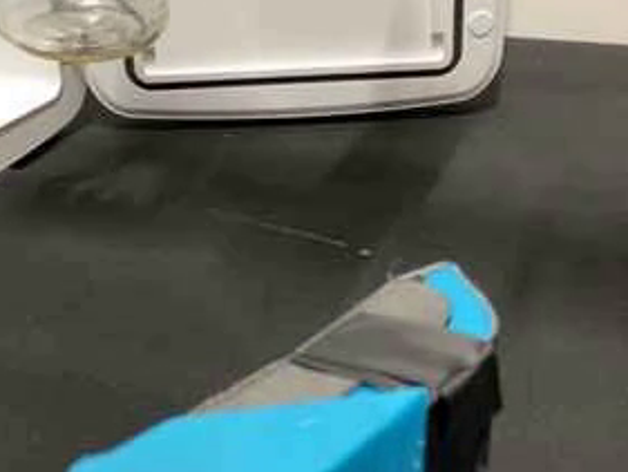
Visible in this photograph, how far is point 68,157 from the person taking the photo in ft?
1.968

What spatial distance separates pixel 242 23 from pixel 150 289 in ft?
0.730

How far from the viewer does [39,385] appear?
1.317 ft

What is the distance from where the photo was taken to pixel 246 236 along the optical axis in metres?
0.506

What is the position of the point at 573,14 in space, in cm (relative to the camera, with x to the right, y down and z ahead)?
(19.1, -16.4, 73.5)

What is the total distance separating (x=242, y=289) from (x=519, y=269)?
13.0 centimetres

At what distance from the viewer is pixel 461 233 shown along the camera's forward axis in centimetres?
50.0

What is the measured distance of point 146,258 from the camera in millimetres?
489

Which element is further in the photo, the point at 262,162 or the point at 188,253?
the point at 262,162

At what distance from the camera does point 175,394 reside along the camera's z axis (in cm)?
39.3

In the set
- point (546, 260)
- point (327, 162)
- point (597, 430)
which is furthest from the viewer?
point (327, 162)

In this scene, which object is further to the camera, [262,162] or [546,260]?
[262,162]

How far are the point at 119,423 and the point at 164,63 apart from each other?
0.308 m

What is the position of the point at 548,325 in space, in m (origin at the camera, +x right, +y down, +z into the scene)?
(0.099, 0.038, 0.425)

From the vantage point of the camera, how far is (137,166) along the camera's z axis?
583mm

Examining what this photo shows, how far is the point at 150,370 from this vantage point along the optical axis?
0.408m

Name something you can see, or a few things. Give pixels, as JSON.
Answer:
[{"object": "flask", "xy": [79, 1]}]

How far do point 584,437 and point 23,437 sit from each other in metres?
0.205
